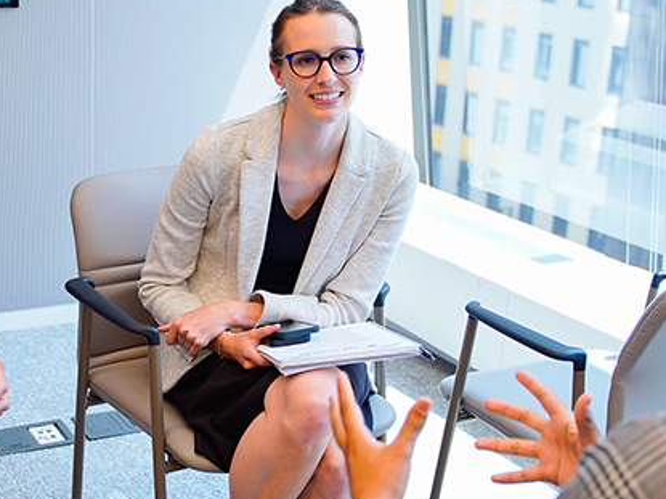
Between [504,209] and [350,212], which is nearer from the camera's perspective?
[350,212]

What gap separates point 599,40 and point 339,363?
2101 millimetres

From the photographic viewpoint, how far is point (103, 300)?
7.33 feet

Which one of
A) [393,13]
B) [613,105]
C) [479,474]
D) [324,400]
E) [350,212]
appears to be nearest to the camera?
[324,400]

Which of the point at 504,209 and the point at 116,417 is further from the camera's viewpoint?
the point at 504,209

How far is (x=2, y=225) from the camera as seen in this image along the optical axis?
12.6 ft

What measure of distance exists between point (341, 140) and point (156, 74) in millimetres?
1713

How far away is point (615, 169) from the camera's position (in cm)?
389

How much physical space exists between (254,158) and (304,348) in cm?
48

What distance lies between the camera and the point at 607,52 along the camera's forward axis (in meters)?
3.82

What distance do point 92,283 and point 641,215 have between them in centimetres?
212

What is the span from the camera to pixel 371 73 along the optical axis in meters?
4.90

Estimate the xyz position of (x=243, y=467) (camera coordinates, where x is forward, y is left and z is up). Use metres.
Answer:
(2.12, 0.18, -0.43)

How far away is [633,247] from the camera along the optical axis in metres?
3.88

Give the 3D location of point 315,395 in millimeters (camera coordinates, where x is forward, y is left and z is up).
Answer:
(2068, 34, -276)

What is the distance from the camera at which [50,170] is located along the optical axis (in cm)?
388

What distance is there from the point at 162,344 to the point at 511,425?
76 centimetres

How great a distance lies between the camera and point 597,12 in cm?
383

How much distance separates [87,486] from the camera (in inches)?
114

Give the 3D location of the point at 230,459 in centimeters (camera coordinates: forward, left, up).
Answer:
(217, 21, -42)

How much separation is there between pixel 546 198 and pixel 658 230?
0.60 metres

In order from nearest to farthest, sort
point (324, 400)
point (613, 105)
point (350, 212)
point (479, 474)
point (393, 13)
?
point (324, 400) < point (350, 212) < point (479, 474) < point (613, 105) < point (393, 13)

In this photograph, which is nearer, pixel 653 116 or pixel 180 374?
pixel 180 374
